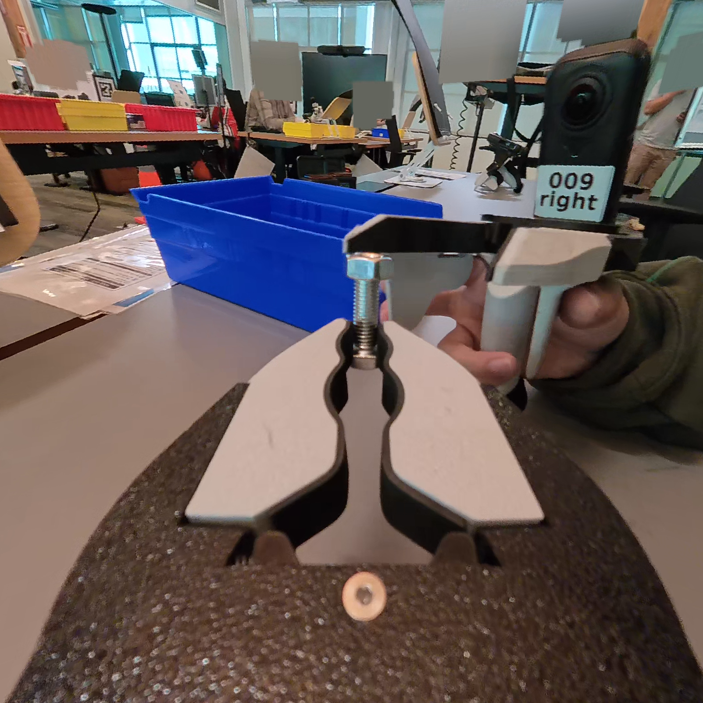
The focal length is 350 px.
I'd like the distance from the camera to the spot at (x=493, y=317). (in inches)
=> Approx. 7.6 inches.
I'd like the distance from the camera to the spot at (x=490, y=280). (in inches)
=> Approx. 4.2 inches.
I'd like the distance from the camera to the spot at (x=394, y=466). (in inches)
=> Approx. 2.8 inches.
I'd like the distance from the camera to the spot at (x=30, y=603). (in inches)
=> Approx. 6.1 inches.
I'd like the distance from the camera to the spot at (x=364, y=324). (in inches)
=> Approx. 5.2 inches.
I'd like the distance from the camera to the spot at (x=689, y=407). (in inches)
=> Approx. 8.5 inches.
